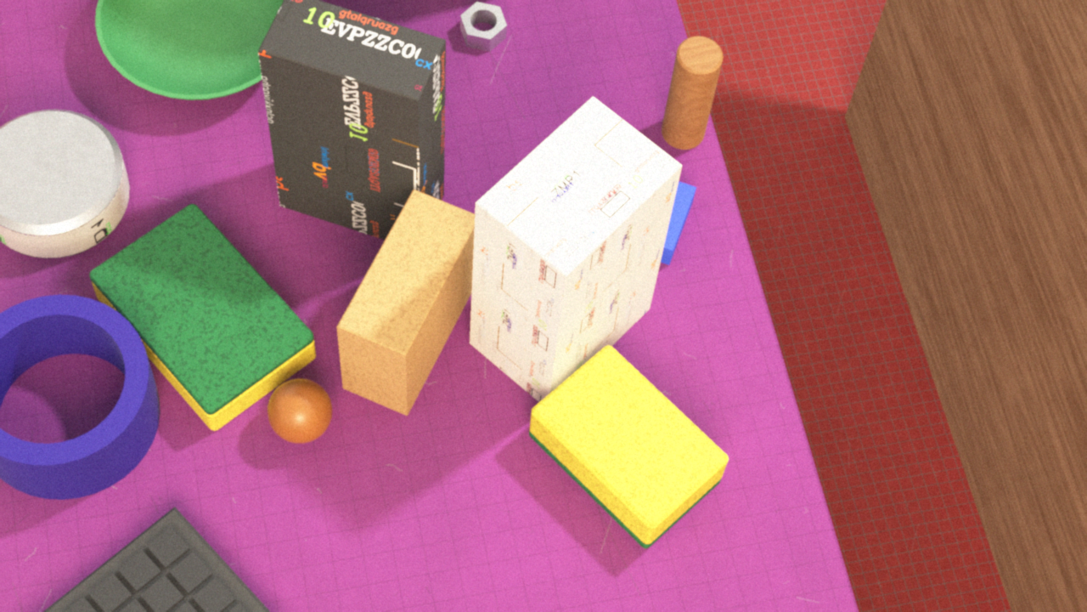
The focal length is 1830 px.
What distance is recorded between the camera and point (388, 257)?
0.984 meters

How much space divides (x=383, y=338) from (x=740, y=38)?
3.502ft

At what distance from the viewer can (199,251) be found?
103.6 cm

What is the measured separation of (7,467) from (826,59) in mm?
1185

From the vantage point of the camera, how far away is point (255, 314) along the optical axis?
40.15 inches

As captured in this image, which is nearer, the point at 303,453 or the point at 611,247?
the point at 611,247

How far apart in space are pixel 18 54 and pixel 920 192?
2.964ft

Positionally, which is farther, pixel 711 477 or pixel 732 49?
pixel 732 49

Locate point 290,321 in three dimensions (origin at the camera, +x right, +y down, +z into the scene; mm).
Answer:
(-141, 9, 1019)

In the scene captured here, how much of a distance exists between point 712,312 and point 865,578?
67.6cm

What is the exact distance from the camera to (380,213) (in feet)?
3.451

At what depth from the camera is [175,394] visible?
1.025m

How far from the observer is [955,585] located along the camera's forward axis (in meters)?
1.669

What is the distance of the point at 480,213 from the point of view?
0.915 m

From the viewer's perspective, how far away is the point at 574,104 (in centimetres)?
113.0

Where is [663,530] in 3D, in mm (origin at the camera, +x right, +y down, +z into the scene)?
(65, 122, 993)

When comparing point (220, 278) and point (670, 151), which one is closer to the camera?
point (220, 278)
